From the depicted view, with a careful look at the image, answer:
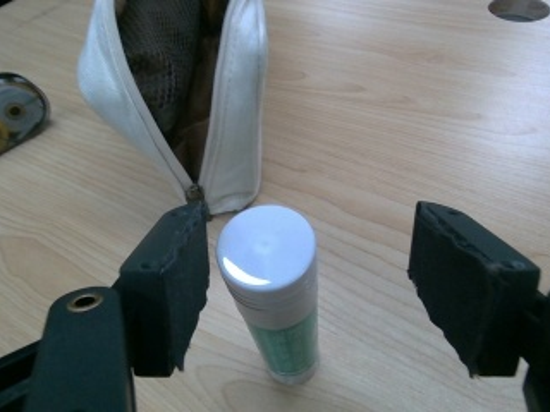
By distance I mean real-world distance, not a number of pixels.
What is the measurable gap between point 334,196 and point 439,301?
5.52 inches

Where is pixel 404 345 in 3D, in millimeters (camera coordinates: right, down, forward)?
(58, 63, 167)

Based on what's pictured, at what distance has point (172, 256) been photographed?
0.241ft

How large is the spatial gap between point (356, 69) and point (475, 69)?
89mm

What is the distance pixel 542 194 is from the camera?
8.14 inches

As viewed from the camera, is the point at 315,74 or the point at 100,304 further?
the point at 315,74

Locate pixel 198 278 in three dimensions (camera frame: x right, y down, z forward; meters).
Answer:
(-0.018, 0.017, 0.088)

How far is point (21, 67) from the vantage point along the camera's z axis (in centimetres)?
36.3

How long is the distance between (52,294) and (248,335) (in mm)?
113

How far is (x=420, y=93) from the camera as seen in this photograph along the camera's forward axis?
0.893 feet

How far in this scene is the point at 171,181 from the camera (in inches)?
7.66

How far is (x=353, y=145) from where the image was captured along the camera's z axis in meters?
0.247

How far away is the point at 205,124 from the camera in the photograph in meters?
0.173

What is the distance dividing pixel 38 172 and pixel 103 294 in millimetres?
245

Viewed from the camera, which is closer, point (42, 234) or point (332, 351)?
point (332, 351)

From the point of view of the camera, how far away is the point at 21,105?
0.275m

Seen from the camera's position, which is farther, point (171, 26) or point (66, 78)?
point (66, 78)
